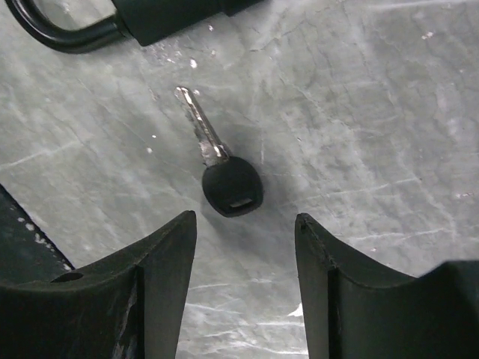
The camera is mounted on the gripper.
For the longest reach from an image edge to the matte black cylindrical padlock at (145, 20), should the arm enter from the right or left edge?
right

With scissors working down from the picture's top, which of the slim silver black-headed key at (231, 179) or the matte black cylindrical padlock at (145, 20) do they reach first?
the matte black cylindrical padlock

Suppose the image is a map with north at the top. Is the matte black cylindrical padlock at (145, 20) north of the slim silver black-headed key at (231, 179)?
yes

